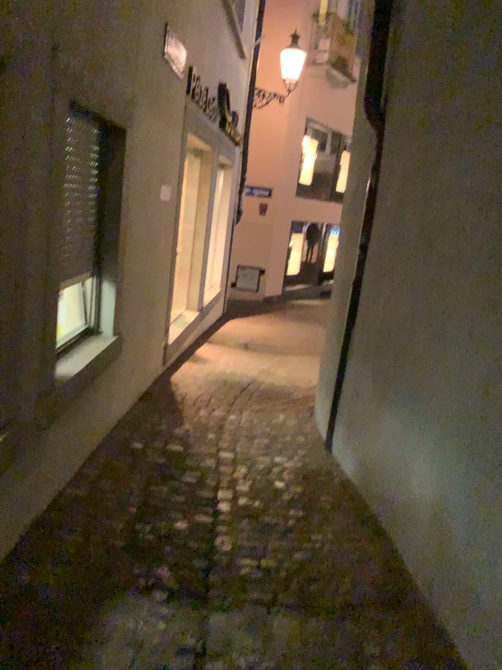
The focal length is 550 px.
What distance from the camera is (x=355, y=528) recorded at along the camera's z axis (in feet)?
8.85

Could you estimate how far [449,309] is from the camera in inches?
85.0

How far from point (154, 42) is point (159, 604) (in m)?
3.03

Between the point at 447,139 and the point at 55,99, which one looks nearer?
the point at 55,99

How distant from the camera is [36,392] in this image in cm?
214

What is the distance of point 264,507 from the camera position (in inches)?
112

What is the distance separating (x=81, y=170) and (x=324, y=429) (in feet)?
7.65

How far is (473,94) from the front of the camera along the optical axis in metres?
2.06

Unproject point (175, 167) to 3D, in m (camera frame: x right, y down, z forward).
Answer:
(-0.62, -1.32, 4.56)

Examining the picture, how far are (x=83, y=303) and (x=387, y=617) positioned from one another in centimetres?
212

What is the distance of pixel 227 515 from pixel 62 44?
84.6 inches

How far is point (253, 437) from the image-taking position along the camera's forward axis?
12.9 feet

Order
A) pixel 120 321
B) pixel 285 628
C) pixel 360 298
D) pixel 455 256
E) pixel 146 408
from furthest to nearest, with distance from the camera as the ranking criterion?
pixel 146 408
pixel 120 321
pixel 360 298
pixel 455 256
pixel 285 628

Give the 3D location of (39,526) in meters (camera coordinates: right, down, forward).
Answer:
(-0.90, 0.85, 2.37)

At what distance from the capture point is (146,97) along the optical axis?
3.31 meters

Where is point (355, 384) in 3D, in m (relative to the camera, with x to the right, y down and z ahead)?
(0.63, 0.34, 3.29)

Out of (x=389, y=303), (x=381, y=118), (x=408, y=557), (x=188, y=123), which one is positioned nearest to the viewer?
(x=408, y=557)

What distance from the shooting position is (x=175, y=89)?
4207mm

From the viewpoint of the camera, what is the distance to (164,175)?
13.7 ft

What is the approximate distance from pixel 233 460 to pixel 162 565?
1.23m

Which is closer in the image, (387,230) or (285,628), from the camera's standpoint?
(285,628)

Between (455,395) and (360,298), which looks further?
(360,298)

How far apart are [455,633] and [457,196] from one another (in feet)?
5.09
